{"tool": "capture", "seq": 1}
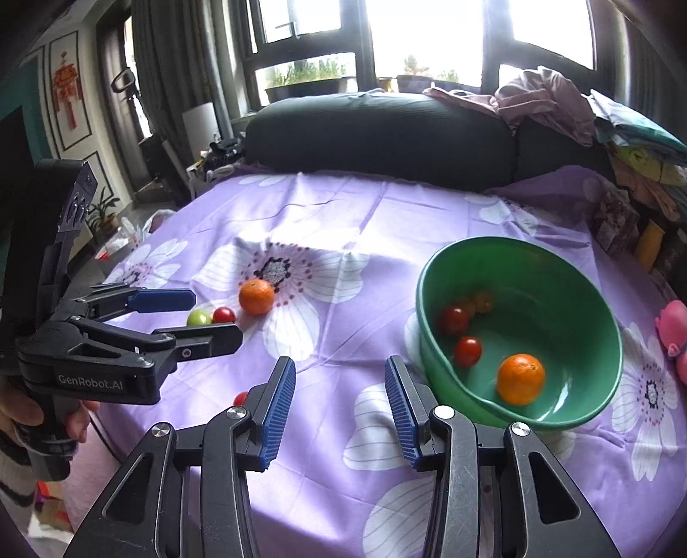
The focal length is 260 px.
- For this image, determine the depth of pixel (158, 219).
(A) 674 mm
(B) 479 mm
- (A)
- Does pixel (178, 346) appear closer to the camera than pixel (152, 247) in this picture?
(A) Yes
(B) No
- (A)
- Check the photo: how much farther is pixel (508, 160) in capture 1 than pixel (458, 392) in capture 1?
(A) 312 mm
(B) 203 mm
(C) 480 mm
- (A)
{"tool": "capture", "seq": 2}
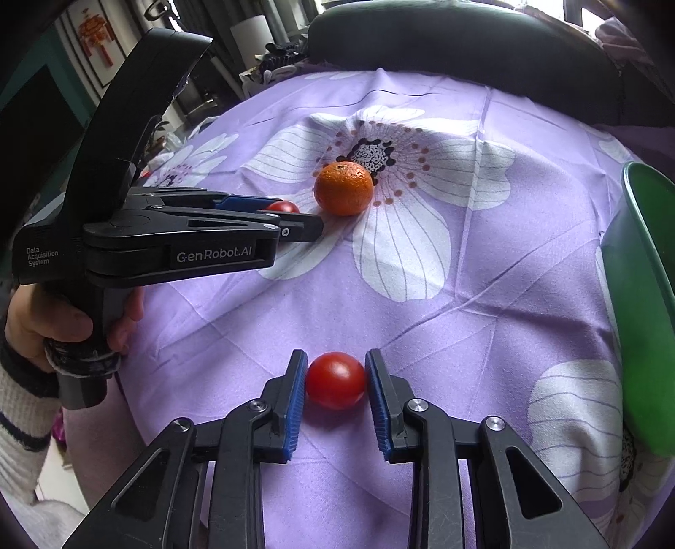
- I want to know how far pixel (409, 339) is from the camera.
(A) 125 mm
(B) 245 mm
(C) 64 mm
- (A)
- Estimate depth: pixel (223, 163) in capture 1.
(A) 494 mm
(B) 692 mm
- (B)
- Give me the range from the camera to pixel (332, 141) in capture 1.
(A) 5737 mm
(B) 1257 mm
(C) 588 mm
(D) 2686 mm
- (C)
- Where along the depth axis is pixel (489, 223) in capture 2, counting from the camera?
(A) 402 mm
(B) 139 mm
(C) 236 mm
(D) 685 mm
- (B)
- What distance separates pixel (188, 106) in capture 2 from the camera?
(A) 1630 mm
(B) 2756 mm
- (A)
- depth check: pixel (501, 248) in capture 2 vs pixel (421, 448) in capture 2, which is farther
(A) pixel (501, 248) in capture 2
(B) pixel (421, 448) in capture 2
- (A)
